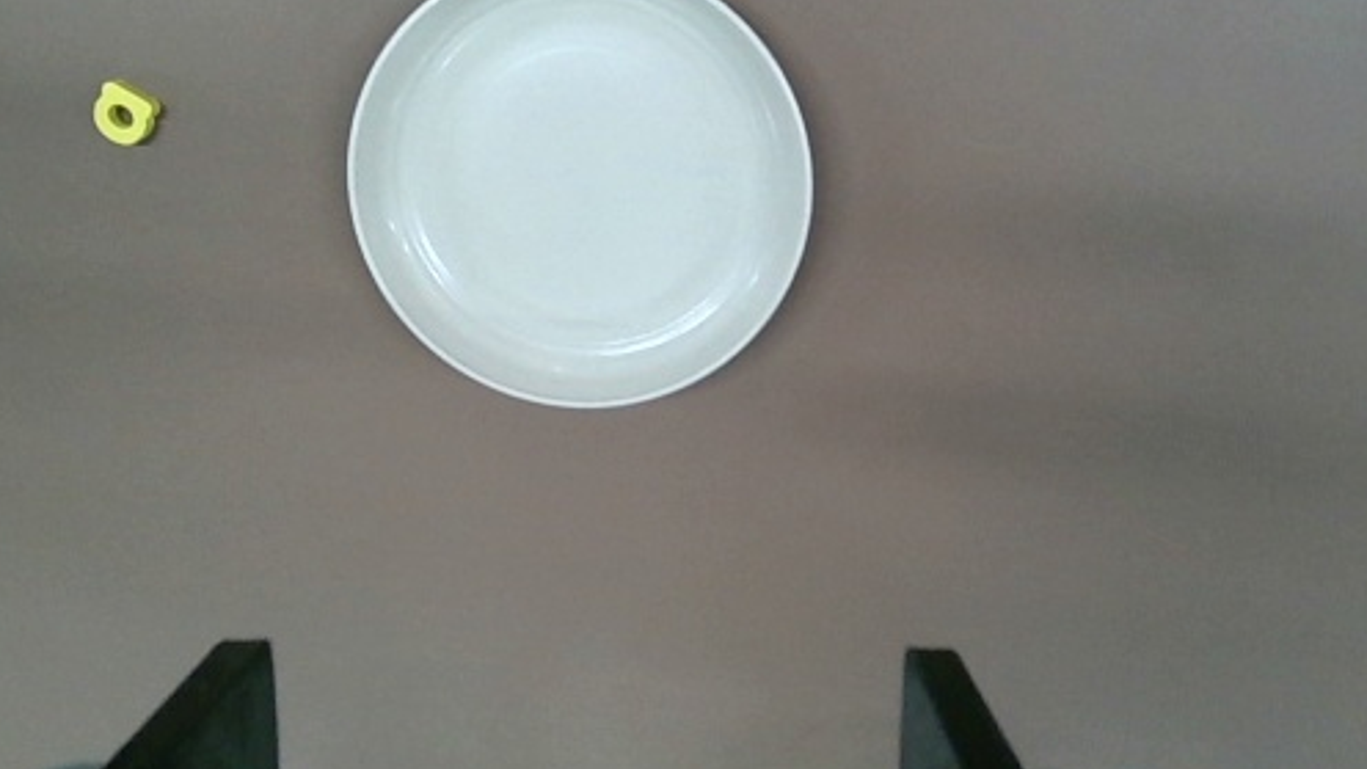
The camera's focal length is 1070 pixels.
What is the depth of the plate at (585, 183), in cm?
45.5
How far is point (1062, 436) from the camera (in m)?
0.50
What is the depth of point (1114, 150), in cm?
45.7
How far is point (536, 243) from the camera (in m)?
0.48
